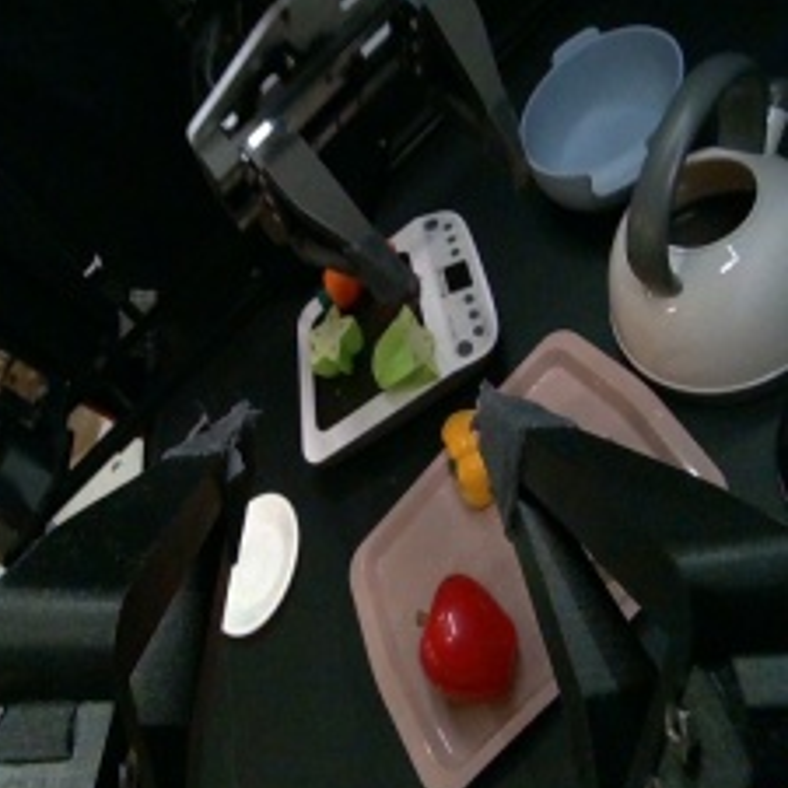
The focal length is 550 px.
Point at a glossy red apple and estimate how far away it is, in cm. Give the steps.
Position in the image: (467, 646)
Endpoints: (422, 637), (516, 637)
Apparent size = 516 - 422 = 94 px
Physical size: about 5.5 cm
Distance = focal length * physical size / apparent size = 550 * 5.5 / 94 = 32.2 cm
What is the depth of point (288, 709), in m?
0.428
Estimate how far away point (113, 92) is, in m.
0.698
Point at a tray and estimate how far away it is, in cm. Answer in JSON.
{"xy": [429, 537], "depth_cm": 41.9}
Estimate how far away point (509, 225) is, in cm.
52.7
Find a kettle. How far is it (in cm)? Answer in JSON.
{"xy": [698, 264], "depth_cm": 31.7}
